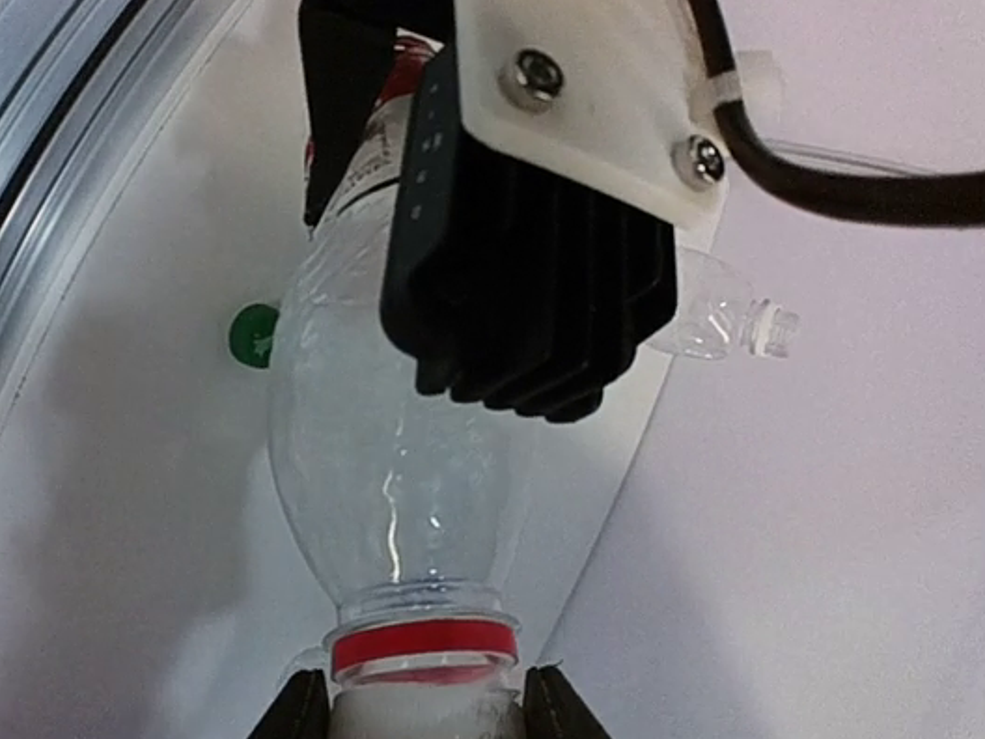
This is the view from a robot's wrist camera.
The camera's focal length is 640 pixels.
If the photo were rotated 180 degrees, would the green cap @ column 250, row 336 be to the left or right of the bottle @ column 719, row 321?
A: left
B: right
B

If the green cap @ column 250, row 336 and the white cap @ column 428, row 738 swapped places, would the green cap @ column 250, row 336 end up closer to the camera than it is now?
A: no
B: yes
B

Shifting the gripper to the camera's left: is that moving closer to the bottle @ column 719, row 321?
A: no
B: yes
A

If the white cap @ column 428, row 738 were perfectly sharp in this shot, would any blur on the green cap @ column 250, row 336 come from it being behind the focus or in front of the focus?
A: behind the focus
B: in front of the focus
A

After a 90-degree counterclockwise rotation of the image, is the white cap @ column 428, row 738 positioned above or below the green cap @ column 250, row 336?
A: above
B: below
A

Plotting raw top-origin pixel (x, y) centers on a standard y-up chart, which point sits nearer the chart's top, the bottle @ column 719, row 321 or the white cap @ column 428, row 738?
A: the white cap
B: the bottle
A

